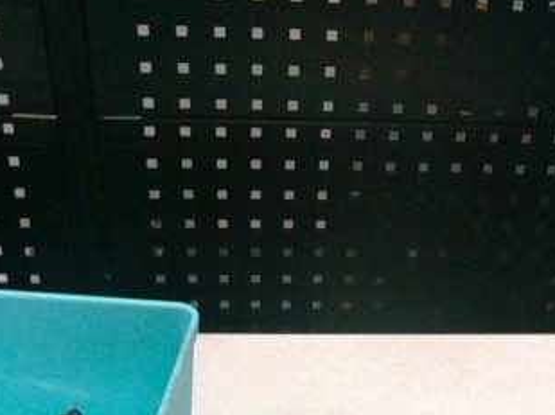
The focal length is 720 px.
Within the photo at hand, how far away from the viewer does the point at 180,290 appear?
2.831 ft

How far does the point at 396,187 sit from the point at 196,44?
267 mm

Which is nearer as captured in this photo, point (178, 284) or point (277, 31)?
point (277, 31)

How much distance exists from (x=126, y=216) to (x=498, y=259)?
0.443 m

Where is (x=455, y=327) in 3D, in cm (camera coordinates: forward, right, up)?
(88.9, 22.5, -15.2)

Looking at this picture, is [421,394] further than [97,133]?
No

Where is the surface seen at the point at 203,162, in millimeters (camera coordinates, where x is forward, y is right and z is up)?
(799, -79, 47)

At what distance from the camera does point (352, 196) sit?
82.2cm

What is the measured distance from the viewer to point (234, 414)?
0.466 metres

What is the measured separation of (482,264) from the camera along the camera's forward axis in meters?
0.863

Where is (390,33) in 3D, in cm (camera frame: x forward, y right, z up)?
(74.4, 11.5, 17.5)

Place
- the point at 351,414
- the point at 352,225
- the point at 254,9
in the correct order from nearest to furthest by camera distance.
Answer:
the point at 351,414 → the point at 254,9 → the point at 352,225

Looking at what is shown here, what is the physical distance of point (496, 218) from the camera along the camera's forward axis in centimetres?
83.9

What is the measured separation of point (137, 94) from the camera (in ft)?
2.508

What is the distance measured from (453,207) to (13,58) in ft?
1.625

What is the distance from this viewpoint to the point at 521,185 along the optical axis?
2.706 ft

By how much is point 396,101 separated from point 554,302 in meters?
0.342

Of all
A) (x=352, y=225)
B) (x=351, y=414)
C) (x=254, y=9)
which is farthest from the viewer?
(x=352, y=225)

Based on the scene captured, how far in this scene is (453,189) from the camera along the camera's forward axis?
82.3cm

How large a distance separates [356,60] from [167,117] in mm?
205

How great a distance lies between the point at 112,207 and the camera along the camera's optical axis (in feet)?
2.686

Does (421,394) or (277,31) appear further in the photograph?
(277,31)

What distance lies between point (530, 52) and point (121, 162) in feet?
1.471
